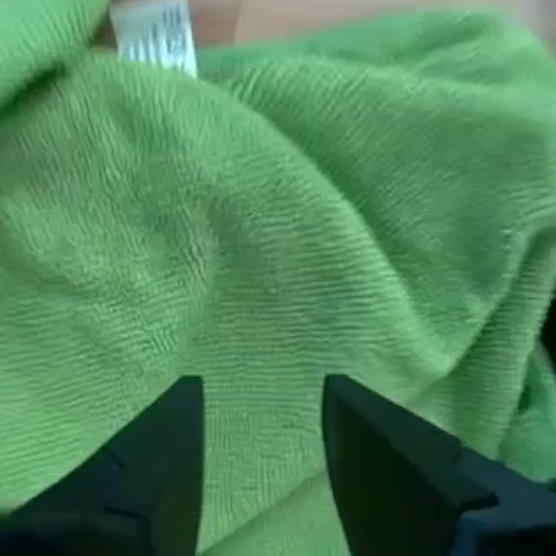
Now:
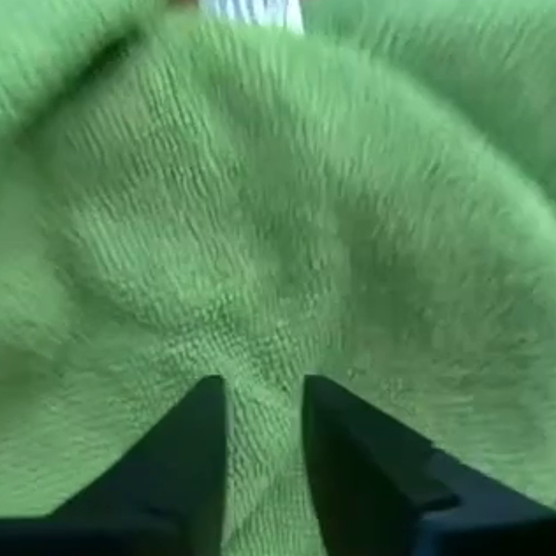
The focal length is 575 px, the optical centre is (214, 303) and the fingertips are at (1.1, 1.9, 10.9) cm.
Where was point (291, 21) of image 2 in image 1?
[187, 65]
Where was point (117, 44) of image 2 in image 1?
[46, 76]
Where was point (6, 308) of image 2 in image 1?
out of view
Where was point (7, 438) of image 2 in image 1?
out of view
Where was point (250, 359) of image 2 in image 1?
[139, 321]
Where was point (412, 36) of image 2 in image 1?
[267, 86]
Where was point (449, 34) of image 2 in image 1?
[293, 87]
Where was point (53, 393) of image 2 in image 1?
out of view
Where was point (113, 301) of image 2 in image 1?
[33, 270]
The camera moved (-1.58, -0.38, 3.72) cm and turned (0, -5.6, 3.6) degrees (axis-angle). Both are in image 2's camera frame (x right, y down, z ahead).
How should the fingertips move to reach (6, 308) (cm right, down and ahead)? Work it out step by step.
Match in image 1: out of view, so can't triangulate
Depth: about 10.6 cm
Right of the camera = (x - centre x) * depth / focal length = (6 - 214) * 10.6 / 575 = -3.8 cm
Down from the camera = (y - centre y) * depth / focal length = (308 - 303) * 10.6 / 575 = 0.1 cm
From the fingertips = (right, down, depth) - fingertips = (-3.8, 0.1, 10.6) - (1.1, 1.9, 10.9) = (-4.9, -1.8, -0.3) cm
Would closing now pinch that exact spot? maybe
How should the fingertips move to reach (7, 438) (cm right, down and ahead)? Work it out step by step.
Match in image 1: out of view, so can't triangulate
Depth: about 11.7 cm
Right of the camera = (x - centre x) * depth / focal length = (7 - 214) * 11.7 / 575 = -4.2 cm
Down from the camera = (y - centre y) * depth / focal length = (438 - 303) * 11.7 / 575 = 2.7 cm
From the fingertips = (right, down, depth) - fingertips = (-4.2, 2.7, 11.7) - (1.1, 1.9, 10.9) = (-5.3, 0.8, 0.8) cm
Would closing now pinch that exact spot? no
